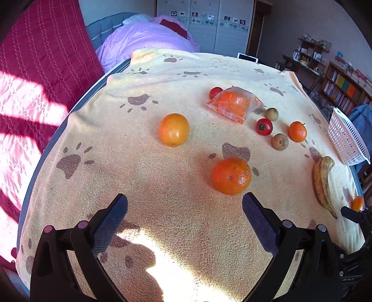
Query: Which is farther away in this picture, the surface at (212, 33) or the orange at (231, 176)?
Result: The surface at (212, 33)
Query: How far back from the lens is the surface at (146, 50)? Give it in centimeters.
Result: 39.1 cm
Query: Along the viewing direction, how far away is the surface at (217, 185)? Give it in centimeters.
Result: 13.9 cm
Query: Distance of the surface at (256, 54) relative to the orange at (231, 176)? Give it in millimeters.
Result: 5924 mm
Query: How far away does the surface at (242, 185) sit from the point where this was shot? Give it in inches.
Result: 5.1 in
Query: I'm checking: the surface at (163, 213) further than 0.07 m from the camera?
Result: Yes
